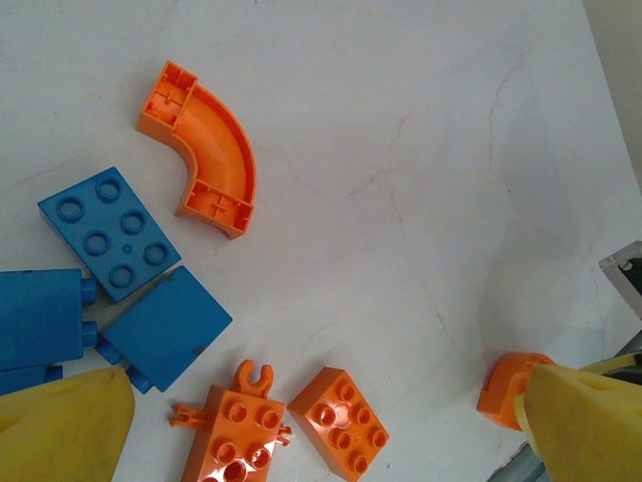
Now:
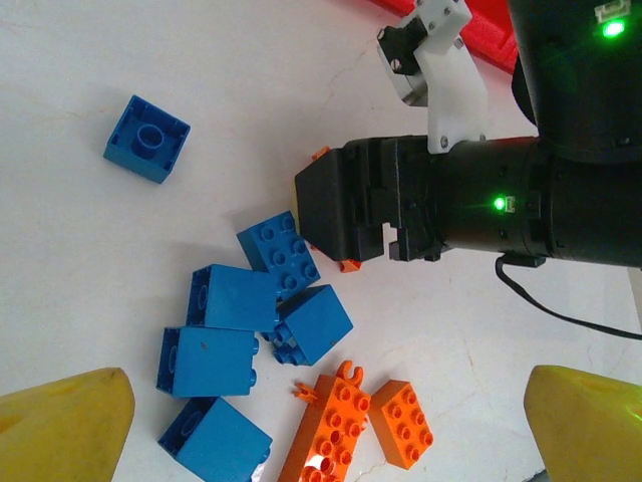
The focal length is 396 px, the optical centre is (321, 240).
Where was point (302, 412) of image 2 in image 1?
[190, 442]
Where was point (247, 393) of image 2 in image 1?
hidden
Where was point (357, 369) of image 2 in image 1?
[264, 368]
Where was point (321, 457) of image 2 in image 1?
out of view
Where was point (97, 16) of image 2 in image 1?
out of view
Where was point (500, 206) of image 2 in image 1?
moved
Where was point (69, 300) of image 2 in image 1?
out of view
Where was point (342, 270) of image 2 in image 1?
[228, 237]
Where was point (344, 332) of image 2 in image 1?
[218, 330]
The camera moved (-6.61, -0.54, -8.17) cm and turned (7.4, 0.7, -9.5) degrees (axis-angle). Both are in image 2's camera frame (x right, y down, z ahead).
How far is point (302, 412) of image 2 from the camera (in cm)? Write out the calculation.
Match in image 1: (190, 442)
Lens distortion: small
Without the rotation = (190, 442) rotated by (-7.4, -0.7, 9.5) degrees = (136, 485)
Parallax in x = 136 - 302 = -166 px
Pixels from centre = 136 - 321 = -185 px
Depth = (focal length * move right - pixels from centre * move ahead) / parallax = (396 * (-6.61) - (-185) * (-8.17)) / (-166) = (-2617.56 - 1511.45) / (-166) = -4129.01 / (-166) = 24.9 cm
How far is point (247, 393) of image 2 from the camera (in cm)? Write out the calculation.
Match in image 1: hidden, so can't triangulate
Estimated depth: about 19.7 cm
